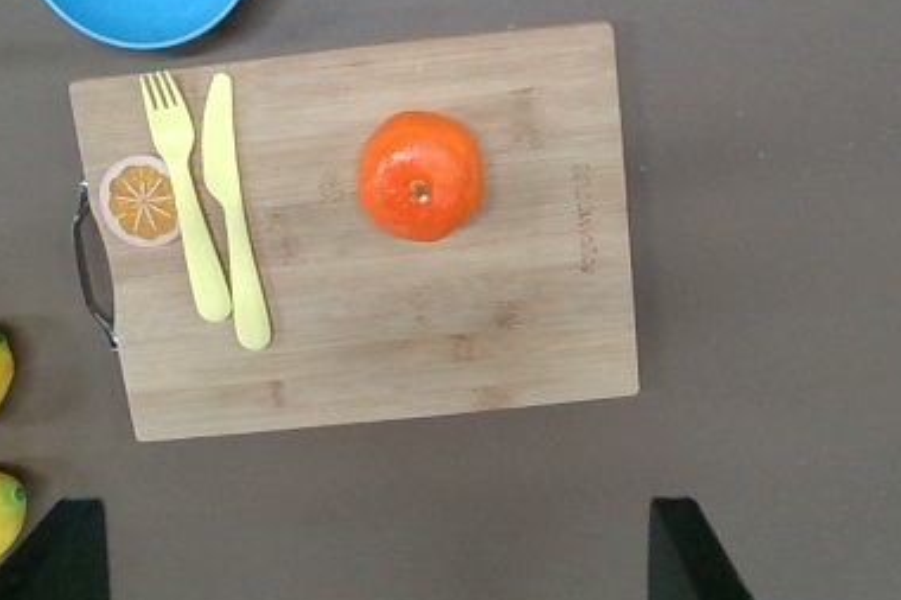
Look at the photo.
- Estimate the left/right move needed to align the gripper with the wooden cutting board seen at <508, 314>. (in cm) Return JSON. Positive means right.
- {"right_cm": 5.3}
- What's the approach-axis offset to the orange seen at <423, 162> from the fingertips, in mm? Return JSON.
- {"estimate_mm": 342}
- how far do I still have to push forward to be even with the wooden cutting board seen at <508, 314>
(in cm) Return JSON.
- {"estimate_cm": 40.7}
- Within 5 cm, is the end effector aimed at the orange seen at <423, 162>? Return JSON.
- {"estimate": true}
